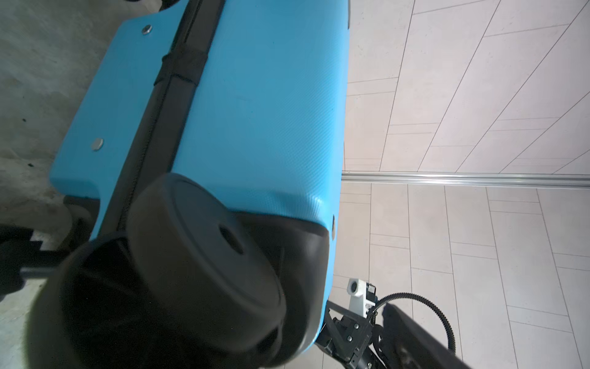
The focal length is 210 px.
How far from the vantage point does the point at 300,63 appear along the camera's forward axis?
0.437ft

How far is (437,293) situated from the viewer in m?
0.694

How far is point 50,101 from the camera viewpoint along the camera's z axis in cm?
16.8

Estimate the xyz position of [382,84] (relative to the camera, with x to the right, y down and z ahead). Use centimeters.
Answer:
(24.9, -26.4, 53.2)

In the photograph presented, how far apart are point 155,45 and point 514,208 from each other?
1.089m

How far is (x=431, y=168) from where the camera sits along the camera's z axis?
774mm

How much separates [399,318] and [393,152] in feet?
2.504

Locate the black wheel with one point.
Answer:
[208, 255]

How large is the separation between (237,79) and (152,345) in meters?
0.138

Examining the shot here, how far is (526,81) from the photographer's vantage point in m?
0.460

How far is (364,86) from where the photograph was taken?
54.8cm

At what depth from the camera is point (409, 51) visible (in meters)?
0.456

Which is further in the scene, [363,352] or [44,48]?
[363,352]

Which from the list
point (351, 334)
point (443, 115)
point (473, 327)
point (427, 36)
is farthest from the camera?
point (473, 327)

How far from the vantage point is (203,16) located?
0.521ft

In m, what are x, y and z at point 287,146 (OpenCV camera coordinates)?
(0.000, -0.024, 0.115)

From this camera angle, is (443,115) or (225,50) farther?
(443,115)

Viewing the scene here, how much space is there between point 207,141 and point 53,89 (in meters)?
0.158
